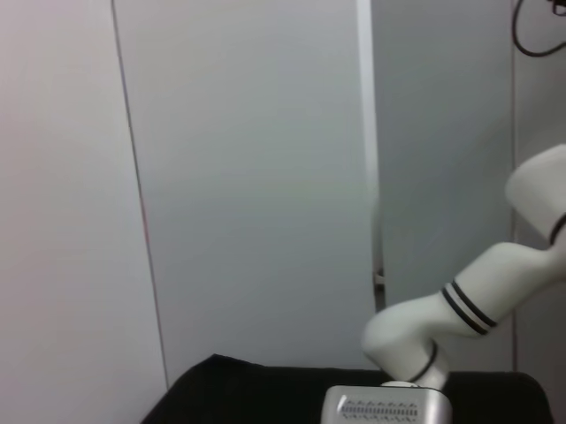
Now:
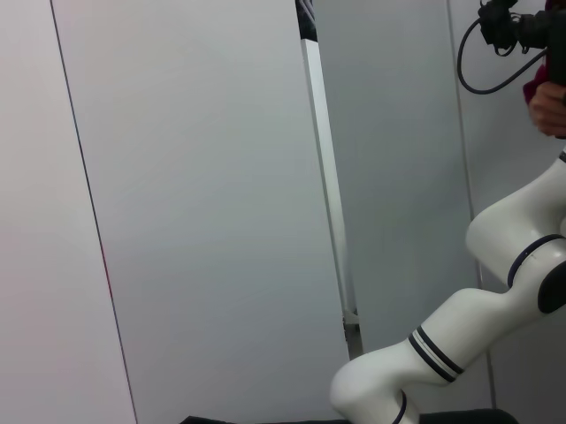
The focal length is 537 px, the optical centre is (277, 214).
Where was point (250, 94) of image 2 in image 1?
[295, 33]
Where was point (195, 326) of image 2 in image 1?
[224, 266]
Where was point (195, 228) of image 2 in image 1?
[230, 169]
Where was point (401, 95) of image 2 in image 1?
[451, 48]
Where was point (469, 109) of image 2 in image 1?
[522, 68]
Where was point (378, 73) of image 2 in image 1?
[429, 23]
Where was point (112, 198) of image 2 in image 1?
[149, 133]
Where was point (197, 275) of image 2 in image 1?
[229, 216]
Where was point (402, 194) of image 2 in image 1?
[442, 152]
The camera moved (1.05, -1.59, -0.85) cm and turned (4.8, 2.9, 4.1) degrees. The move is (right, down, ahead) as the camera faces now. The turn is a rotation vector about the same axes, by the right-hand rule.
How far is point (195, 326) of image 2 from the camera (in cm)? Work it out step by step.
Match in image 1: (224, 266)
Lens distortion: small
With the camera's turn undone = (224, 266) rotated by (-4.8, -2.9, -4.1) degrees = (201, 317)
Parallax in y = 317 - 326 = -9 px, too small to triangulate
Depth by eye ≈ 93.3 cm
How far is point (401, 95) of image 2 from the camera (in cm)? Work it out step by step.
Match in image 1: (451, 48)
Lens distortion: small
With the camera's turn undone = (451, 48) rotated by (-4.8, -2.9, -4.1) degrees = (408, 88)
Parallax in x = 408 - 401 = 7 px, too small to triangulate
Depth by eye ≈ 139.0 cm
